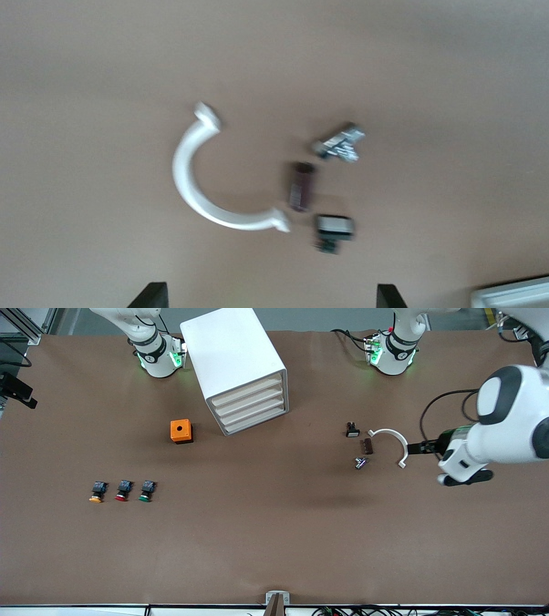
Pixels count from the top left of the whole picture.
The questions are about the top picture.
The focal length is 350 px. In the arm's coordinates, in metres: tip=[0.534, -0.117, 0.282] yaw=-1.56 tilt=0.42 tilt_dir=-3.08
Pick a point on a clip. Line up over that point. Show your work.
Clip: pixel (187, 181)
Going straight down, the gripper lands at: (279, 105)
Gap right in the picture ~ -0.121 m
Gap up in the picture ~ -0.096 m
Picture right, in the arm's axes = (cos(yaw), sin(yaw)) = (cos(-1.56), sin(-1.56)) = (0.011, -1.000)
Picture up, in the arm's axes = (-sin(yaw), cos(yaw)) = (1.000, 0.011)
Move = gap right * picture right + gap up * picture up = -0.121 * (0.011, -1.000) + (-0.096) * (1.000, 0.011) = (-0.097, 0.120) m
Target = tip + move = (0.534, -0.117) + (-0.097, 0.120) = (0.437, 0.003) m
Distance to move = sqrt((-0.097)**2 + 0.120**2) = 0.154 m
Lined up already (within 0.02 m)? 0.154 >= 0.02, so no
